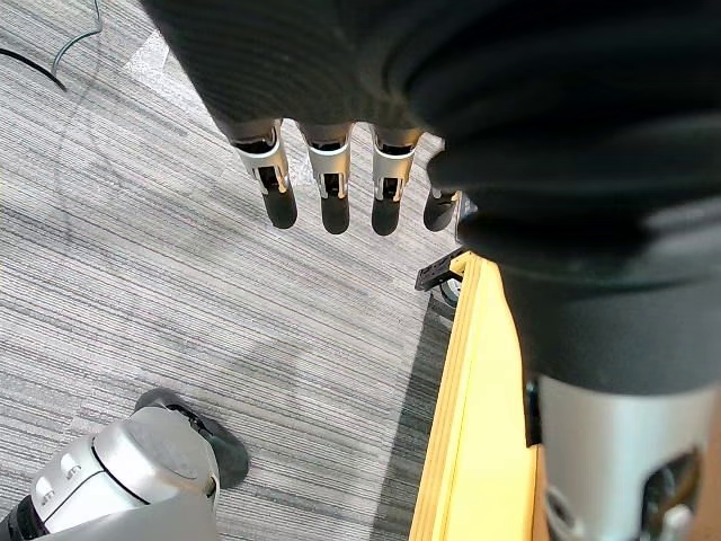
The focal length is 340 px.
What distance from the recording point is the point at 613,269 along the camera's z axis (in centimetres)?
4.1

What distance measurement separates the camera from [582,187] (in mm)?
42

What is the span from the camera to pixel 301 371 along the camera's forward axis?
596mm

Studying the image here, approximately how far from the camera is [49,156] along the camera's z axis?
1.702ft

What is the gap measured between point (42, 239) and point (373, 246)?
0.541m

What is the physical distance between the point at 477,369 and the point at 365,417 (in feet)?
0.773

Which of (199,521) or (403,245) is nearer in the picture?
(199,521)

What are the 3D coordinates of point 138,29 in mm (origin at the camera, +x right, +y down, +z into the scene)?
(-439, -475, 635)

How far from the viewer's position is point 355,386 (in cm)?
63.2

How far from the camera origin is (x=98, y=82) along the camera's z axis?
0.578m

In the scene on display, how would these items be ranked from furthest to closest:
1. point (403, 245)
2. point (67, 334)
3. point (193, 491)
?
point (403, 245) > point (67, 334) > point (193, 491)

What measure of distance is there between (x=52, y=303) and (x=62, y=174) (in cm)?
20.4

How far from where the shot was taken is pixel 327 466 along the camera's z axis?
1.881ft

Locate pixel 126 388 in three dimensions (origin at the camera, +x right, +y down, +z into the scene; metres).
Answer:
(-0.348, 0.151, 0.486)

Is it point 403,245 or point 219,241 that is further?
point 403,245

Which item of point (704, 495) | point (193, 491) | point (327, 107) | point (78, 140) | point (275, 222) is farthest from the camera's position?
point (78, 140)

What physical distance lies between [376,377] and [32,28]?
0.850m

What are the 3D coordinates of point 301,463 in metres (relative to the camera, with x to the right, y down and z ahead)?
(-0.113, 0.296, 0.556)

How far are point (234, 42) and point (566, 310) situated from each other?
69 mm

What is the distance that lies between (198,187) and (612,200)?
67.2 cm

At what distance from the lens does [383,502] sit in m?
0.598

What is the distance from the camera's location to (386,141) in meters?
0.112
